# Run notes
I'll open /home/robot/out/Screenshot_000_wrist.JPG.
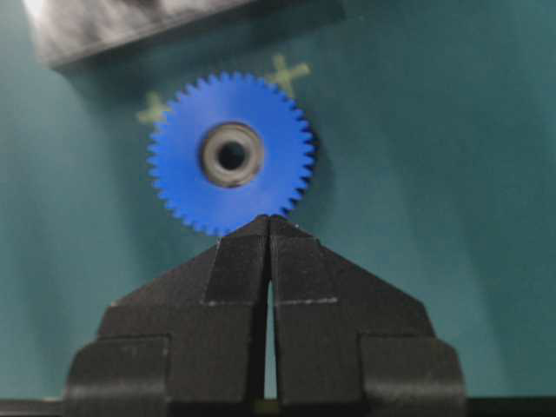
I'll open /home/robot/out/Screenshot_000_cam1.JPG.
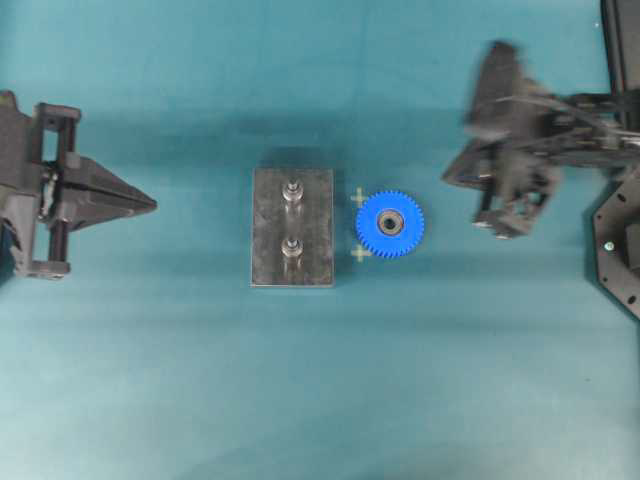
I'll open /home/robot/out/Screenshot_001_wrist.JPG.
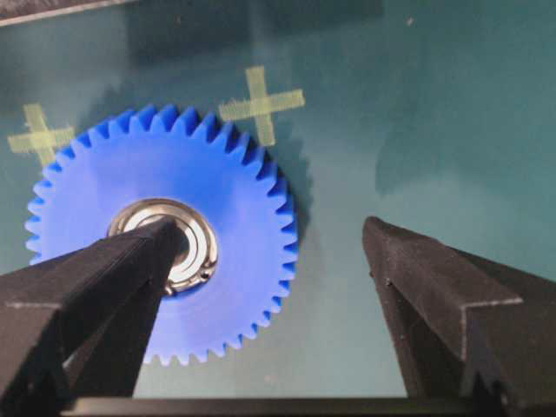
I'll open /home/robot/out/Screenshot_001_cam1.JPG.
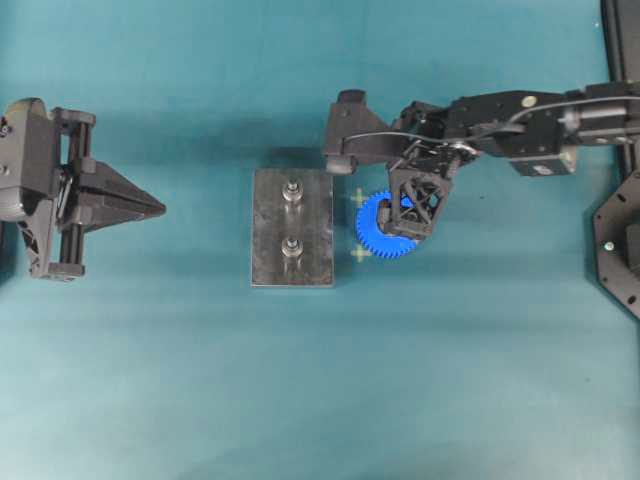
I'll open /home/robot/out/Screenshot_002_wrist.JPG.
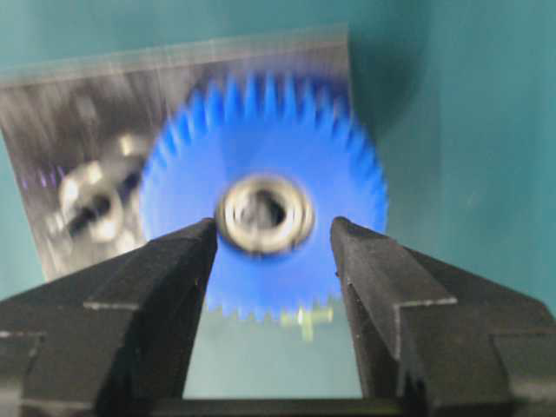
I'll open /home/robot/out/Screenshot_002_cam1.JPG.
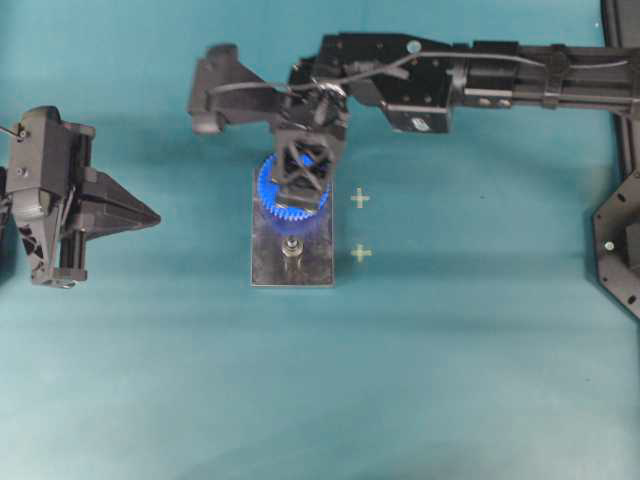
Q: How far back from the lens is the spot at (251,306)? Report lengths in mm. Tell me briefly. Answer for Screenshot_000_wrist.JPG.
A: 96 millimeters or so.
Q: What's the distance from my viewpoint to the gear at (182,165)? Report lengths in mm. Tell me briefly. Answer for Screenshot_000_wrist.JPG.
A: It's about 289 millimeters away.
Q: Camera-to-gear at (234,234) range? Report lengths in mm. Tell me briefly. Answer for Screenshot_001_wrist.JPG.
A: That's 175 millimeters.
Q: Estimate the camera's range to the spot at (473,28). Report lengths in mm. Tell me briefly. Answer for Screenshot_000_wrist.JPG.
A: Its depth is about 294 millimeters.
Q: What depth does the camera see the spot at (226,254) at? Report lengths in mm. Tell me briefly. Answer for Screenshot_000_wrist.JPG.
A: Roughly 116 millimeters.
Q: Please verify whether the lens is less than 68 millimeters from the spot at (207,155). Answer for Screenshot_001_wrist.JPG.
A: No.
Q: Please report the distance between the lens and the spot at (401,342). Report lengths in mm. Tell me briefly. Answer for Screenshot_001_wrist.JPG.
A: Roughly 128 millimeters from the viewpoint.
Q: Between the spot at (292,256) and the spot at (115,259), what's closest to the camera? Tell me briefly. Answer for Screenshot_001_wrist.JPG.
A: The closer one is the spot at (115,259).
